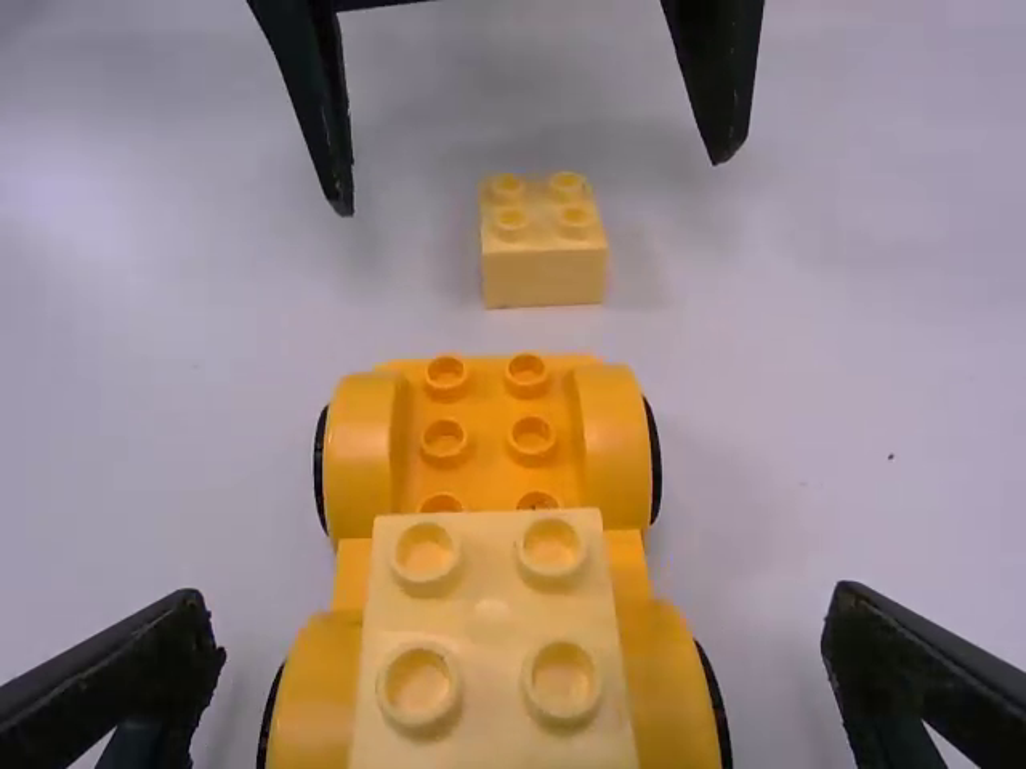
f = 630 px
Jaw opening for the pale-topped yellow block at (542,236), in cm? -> 3.2 centimeters
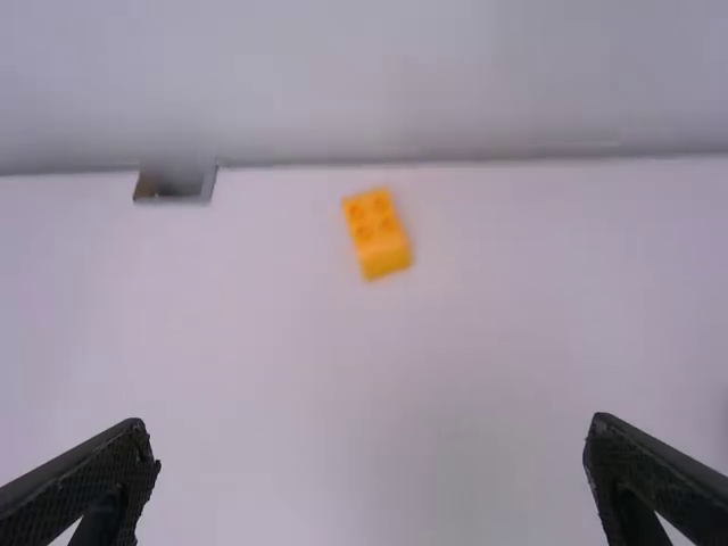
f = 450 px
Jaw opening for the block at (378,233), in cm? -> 3.3 centimeters
